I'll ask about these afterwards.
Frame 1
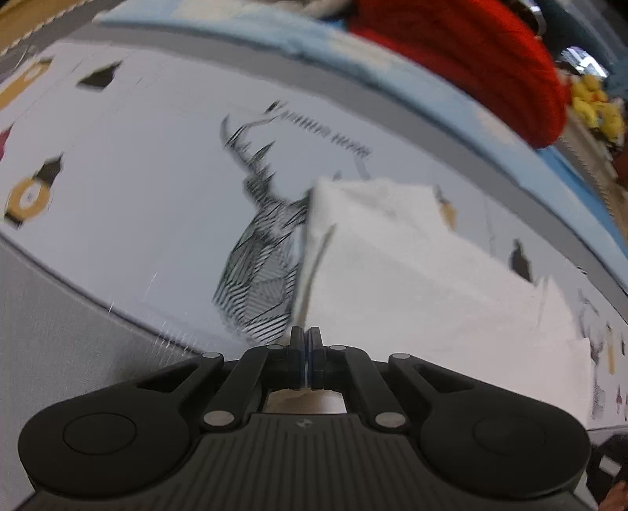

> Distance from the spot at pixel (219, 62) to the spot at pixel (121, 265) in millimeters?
297 millimetres
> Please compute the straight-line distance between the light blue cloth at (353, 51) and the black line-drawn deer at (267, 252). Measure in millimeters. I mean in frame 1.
387 millimetres
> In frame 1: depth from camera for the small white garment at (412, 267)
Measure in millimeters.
257 millimetres
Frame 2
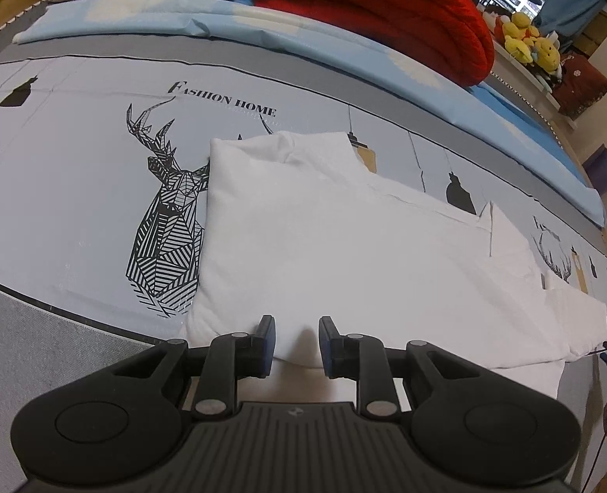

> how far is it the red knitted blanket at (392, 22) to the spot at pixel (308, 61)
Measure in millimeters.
262 millimetres
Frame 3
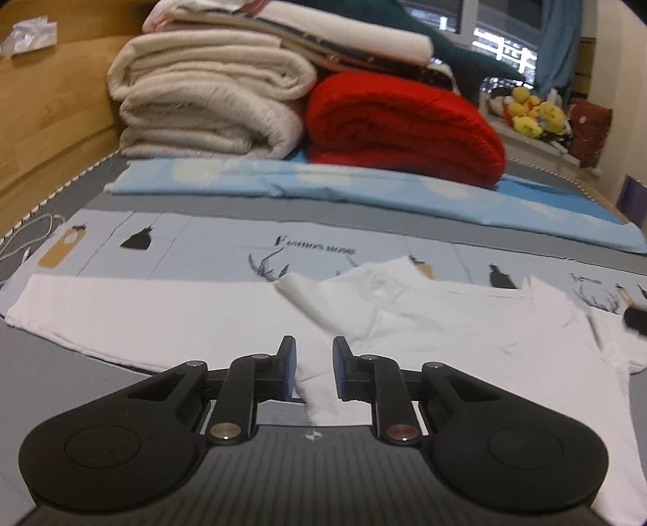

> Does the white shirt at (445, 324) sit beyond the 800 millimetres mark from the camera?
no
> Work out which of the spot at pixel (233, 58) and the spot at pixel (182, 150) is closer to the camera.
the spot at pixel (233, 58)
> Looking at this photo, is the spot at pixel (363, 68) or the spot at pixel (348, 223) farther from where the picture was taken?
the spot at pixel (363, 68)
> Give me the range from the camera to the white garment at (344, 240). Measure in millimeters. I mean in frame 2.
250 millimetres
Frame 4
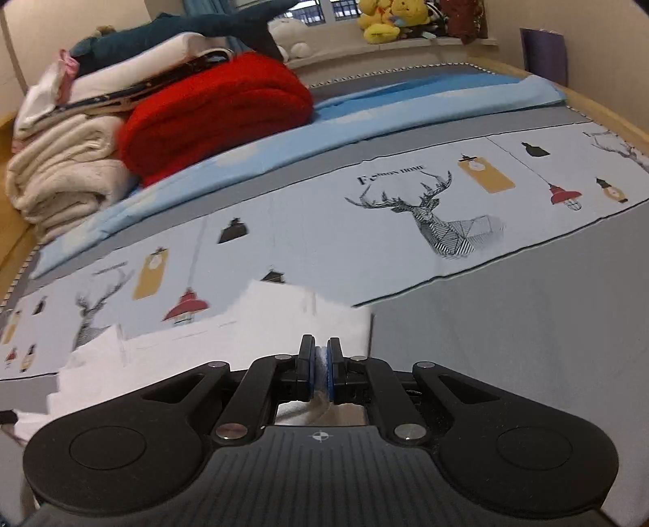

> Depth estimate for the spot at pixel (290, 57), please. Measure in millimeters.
1055 millimetres
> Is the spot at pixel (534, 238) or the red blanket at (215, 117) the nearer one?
the spot at pixel (534, 238)
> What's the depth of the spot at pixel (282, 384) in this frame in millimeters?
93 millimetres
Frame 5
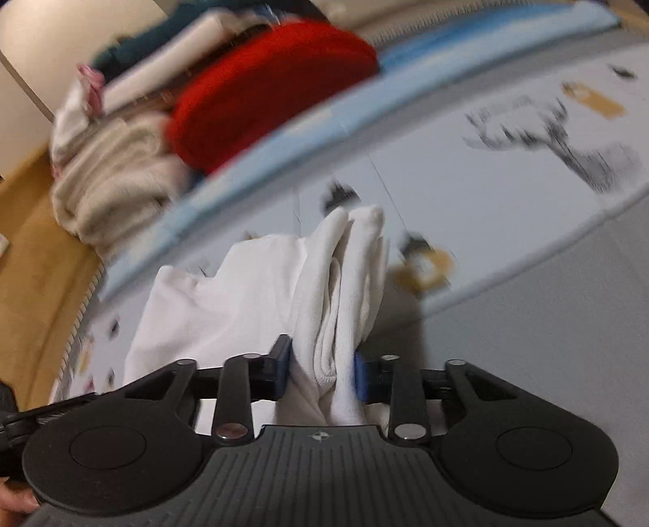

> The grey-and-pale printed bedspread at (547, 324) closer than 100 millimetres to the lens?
no
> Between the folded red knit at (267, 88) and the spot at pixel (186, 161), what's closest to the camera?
the folded red knit at (267, 88)
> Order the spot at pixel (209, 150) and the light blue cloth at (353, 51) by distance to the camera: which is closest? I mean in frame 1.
the spot at pixel (209, 150)
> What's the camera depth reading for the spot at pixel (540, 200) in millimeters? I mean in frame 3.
782 millimetres
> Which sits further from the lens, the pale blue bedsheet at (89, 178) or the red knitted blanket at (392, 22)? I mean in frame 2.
the red knitted blanket
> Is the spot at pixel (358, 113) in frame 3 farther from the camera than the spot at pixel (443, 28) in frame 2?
yes
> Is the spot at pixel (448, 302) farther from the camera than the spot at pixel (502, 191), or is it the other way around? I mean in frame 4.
the spot at pixel (502, 191)
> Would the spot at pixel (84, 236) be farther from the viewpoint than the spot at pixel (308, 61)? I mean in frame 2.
no
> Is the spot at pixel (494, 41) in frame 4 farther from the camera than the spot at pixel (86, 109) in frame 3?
yes
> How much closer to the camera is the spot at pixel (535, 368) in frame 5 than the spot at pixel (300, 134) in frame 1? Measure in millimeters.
111 millimetres
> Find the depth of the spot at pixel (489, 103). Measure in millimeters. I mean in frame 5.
383 millimetres
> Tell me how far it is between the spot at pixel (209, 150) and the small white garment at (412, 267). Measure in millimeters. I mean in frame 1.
216 millimetres
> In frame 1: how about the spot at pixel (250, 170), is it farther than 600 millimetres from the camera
no
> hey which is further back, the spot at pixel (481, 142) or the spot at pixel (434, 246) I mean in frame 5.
the spot at pixel (481, 142)
